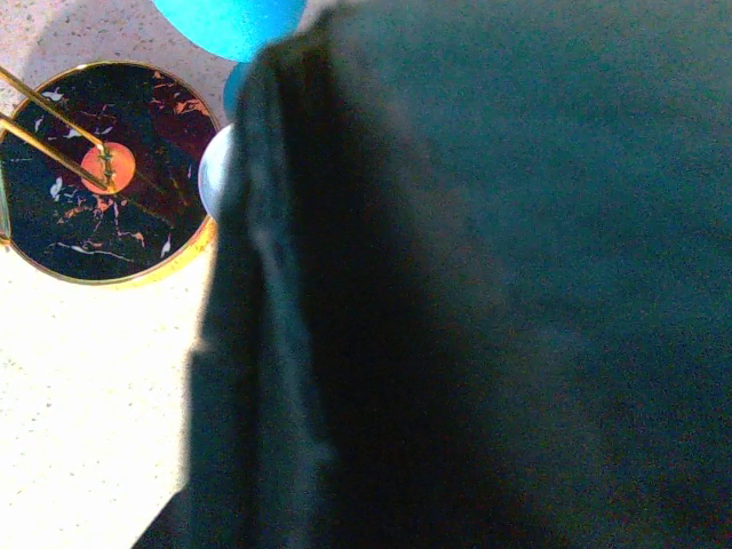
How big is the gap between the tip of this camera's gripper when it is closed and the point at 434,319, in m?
0.103

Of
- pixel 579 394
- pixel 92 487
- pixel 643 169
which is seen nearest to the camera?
pixel 579 394

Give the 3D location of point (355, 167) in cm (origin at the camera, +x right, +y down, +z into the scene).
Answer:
(-0.5, -4.9, 20.6)

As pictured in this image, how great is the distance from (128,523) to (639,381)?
0.302 metres

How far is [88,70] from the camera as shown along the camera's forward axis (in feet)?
0.980

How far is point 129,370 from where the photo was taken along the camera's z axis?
0.955 feet

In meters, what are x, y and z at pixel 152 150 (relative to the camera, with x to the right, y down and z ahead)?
(-0.140, -0.081, 0.291)

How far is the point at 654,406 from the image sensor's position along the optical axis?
0.180 metres

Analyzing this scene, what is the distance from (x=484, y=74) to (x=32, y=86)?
0.315 meters

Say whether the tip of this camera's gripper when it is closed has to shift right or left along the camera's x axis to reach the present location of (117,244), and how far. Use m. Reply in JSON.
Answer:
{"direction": "left", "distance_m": 0.160}

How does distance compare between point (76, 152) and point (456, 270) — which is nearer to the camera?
point (456, 270)

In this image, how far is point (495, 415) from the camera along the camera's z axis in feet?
0.589

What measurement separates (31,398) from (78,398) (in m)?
0.030

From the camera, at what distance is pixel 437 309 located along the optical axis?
0.194 m

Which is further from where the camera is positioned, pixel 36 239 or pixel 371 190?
pixel 36 239

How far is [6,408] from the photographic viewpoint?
28.6 centimetres

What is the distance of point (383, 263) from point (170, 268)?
162 mm

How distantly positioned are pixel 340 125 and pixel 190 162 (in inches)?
5.16

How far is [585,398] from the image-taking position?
7.20 inches

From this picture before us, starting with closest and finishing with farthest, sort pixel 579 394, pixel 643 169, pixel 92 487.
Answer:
1. pixel 579 394
2. pixel 643 169
3. pixel 92 487

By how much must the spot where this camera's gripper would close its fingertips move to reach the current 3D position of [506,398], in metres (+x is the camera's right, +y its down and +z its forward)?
(0.056, 0.017, 0.090)

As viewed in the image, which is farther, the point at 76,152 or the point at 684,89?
the point at 76,152

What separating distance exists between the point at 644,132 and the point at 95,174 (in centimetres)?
32.0

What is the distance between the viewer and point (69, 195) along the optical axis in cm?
28.6

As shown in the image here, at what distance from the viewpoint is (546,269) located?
0.658ft

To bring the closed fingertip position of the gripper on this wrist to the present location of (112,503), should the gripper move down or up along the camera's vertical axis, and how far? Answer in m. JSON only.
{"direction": "down", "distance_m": 0.112}

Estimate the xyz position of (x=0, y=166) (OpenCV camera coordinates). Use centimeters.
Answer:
(-23.9, -7.0, 28.8)
